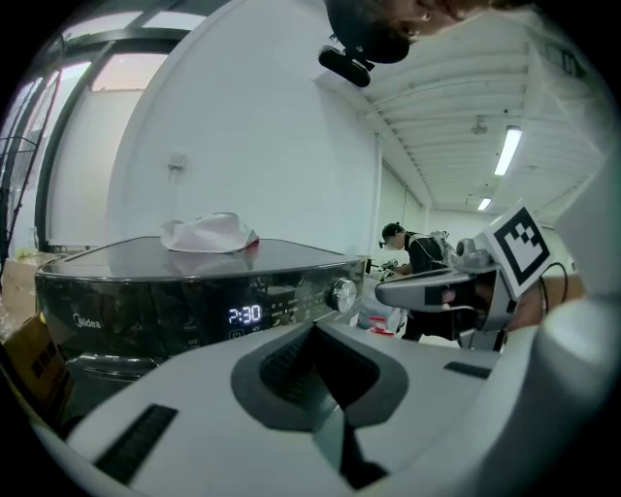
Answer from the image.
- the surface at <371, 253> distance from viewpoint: 1.767 metres.
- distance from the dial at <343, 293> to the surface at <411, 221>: 4.159 metres.
